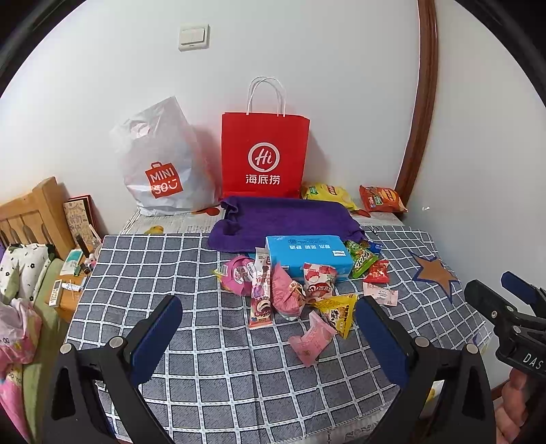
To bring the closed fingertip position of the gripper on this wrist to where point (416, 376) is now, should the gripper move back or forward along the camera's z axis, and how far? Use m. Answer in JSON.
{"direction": "back", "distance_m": 0.086}

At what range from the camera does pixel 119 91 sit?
40.2 centimetres

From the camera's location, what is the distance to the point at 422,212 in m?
0.647

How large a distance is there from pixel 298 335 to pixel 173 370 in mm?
182

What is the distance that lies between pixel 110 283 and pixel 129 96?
0.544 m

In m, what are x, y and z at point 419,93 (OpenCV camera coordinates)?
(0.560, -0.534, 0.485)

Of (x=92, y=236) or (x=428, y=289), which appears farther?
(x=92, y=236)

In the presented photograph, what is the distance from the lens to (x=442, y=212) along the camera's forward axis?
546 millimetres

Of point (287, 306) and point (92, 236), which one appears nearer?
point (287, 306)

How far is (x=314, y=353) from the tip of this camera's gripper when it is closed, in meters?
0.186

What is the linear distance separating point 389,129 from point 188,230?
75.0cm

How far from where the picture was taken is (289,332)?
0.293m

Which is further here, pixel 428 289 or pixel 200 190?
pixel 200 190

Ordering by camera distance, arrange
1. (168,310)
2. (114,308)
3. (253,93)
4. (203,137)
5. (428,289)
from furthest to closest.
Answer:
1. (203,137)
2. (253,93)
3. (428,289)
4. (114,308)
5. (168,310)

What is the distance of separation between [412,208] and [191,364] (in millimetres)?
884

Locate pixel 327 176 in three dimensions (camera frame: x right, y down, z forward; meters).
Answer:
(0.204, -0.214, 0.701)

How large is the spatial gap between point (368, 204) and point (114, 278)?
0.770 metres

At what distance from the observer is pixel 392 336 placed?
68 mm

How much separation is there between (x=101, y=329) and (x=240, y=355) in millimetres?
236

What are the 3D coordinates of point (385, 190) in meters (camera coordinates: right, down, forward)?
(0.447, -0.180, 0.707)

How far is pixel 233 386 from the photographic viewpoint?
21.9 centimetres

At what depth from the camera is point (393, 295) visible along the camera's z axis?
1.157 ft

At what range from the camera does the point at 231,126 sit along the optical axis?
473 mm

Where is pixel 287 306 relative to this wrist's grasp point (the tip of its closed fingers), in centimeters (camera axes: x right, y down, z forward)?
(2.6, 6.6, 16.5)

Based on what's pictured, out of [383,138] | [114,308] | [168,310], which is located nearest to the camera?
[168,310]

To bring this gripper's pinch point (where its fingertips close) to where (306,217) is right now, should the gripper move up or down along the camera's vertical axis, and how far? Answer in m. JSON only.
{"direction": "up", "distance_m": 0.090}

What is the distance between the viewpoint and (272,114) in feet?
1.561
